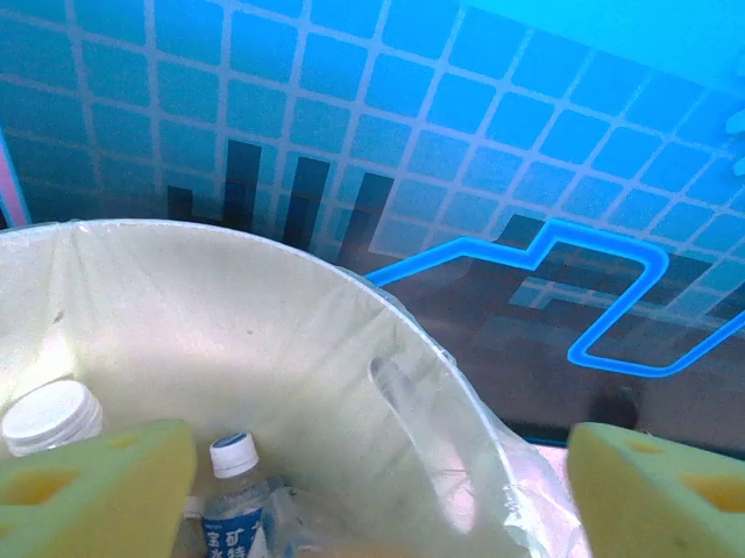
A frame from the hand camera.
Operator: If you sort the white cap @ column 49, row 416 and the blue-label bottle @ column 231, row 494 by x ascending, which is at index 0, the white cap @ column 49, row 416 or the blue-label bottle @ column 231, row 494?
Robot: the white cap
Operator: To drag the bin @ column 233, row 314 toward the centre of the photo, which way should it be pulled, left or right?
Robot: right
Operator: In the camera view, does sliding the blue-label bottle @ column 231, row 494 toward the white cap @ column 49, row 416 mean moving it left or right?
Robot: left
